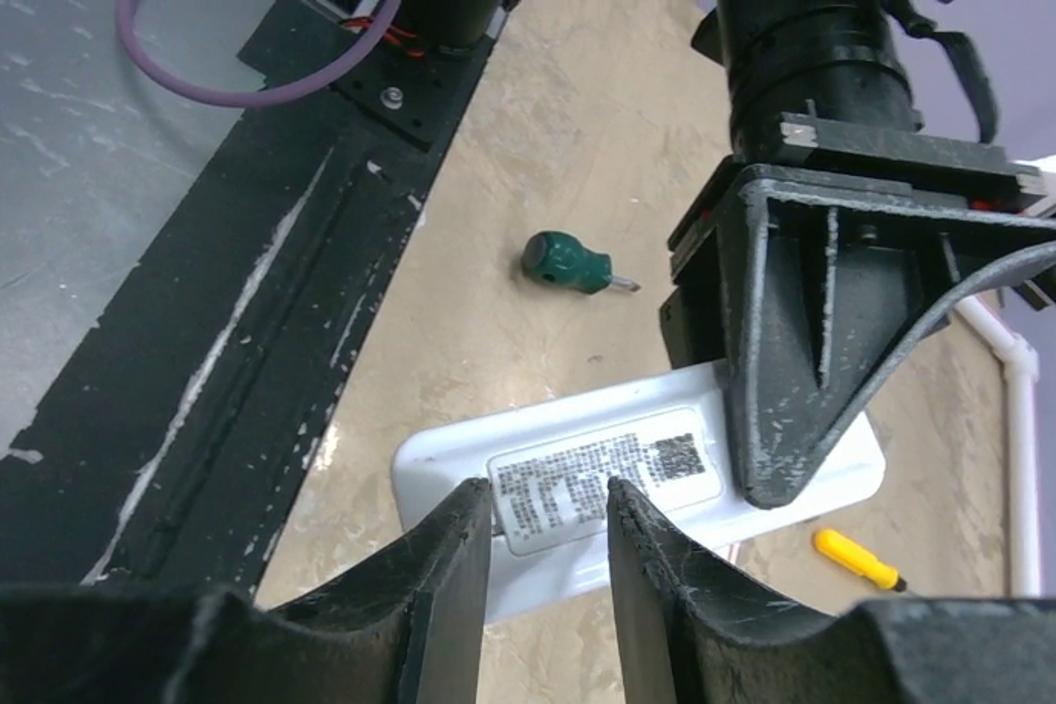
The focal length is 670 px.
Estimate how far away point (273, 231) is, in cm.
34.8
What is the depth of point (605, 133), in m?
0.52
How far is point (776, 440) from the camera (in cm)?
16.6
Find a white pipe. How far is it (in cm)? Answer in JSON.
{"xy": [1012, 351], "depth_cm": 76.7}
